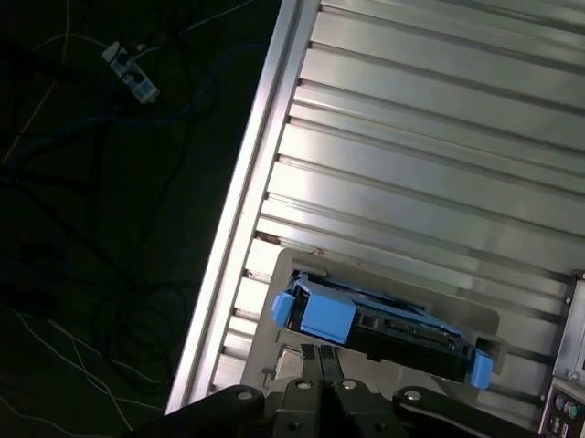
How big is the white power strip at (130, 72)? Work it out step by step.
Physical size ≈ 23.9 cm
Edges: (108, 47), (154, 101)
Size in the image = √((154 − 108)² + (101 − 47)²) = 71 px
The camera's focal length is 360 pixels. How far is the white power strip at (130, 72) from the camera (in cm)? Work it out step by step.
Distance from the camera = focal length × physical size ÷ size in the image = 360 × 23.9 ÷ 71 = 121.2 cm
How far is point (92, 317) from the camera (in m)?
1.215
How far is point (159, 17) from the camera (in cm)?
122.0
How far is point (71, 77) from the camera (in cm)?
121.0
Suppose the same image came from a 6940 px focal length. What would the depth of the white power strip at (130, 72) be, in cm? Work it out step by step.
Distance from the camera = focal length × physical size ÷ size in the image = 6940 × 23.9 ÷ 71 = 2336.1 cm
